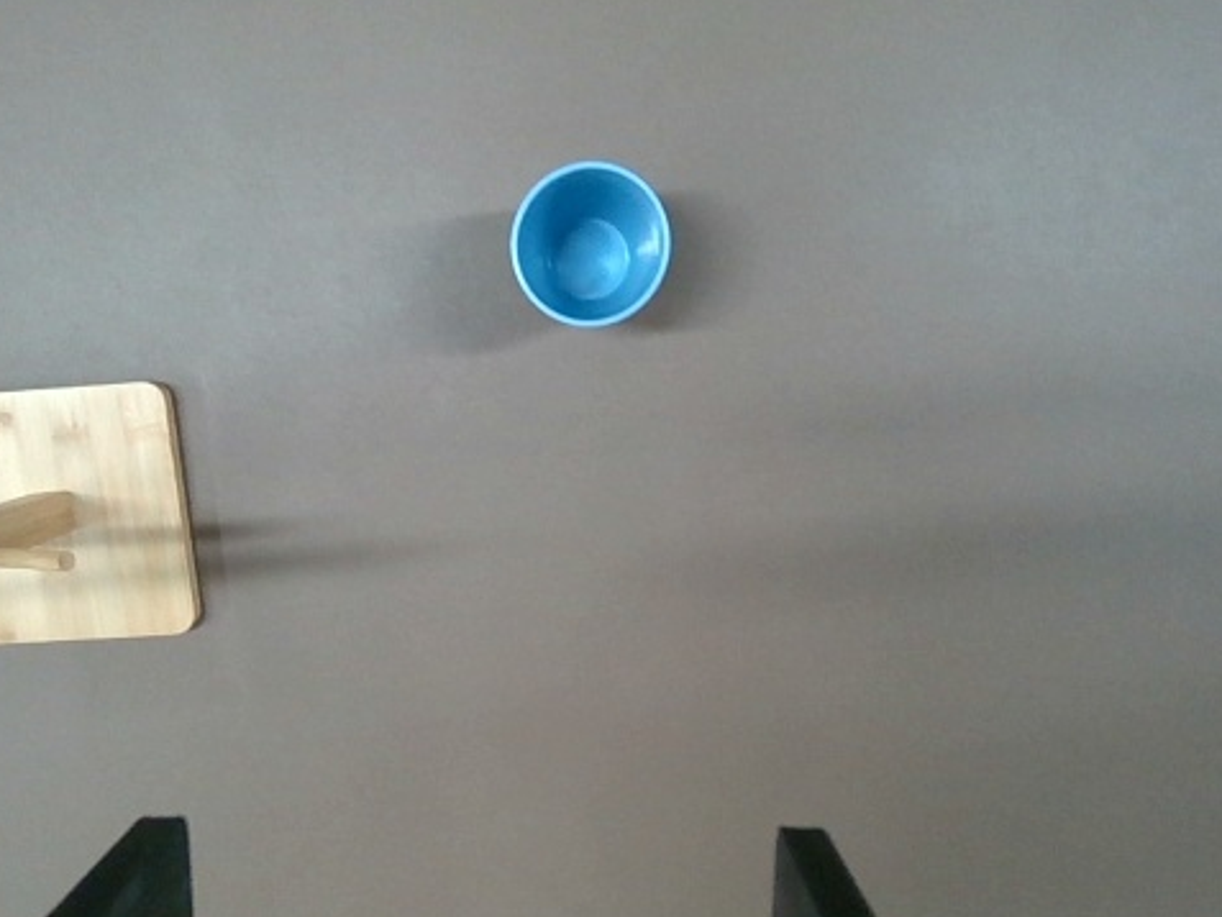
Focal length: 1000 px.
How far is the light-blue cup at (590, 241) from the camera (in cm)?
52.4
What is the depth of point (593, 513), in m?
0.62
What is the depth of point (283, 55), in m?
0.57
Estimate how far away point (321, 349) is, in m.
0.60
